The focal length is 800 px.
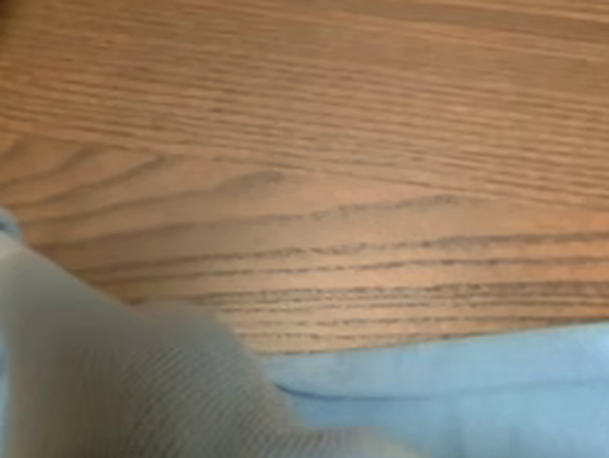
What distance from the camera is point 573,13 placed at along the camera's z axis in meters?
0.395

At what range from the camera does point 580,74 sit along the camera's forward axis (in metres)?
0.390

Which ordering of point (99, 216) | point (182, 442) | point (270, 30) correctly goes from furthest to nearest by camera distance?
point (270, 30), point (99, 216), point (182, 442)

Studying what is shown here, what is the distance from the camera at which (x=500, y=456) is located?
13.96 inches

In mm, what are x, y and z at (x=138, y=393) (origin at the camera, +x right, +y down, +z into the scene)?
(-19, 18, 88)

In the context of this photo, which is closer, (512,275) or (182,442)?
(182,442)

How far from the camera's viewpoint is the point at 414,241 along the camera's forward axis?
36.5 centimetres

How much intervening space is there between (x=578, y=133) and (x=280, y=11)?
0.491ft

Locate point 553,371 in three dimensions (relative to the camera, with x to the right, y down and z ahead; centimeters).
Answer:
(10.5, 6.0, 36.3)

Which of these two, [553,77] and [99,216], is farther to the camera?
[553,77]

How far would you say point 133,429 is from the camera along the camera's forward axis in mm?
83

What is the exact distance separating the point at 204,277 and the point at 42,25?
141mm

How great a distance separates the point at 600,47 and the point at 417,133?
0.101 meters

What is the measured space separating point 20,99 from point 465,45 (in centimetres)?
21.1

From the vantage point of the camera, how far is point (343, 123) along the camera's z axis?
0.370 meters

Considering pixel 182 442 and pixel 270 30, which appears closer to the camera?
pixel 182 442

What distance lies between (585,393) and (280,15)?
0.215 m

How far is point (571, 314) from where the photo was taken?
369 mm

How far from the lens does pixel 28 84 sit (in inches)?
13.86

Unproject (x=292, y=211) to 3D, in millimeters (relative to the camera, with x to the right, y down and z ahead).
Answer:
(-7, -8, 359)

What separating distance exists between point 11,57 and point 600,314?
0.950 feet

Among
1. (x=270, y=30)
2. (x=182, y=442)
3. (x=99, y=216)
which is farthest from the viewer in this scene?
(x=270, y=30)

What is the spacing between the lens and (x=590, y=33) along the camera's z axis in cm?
39.4
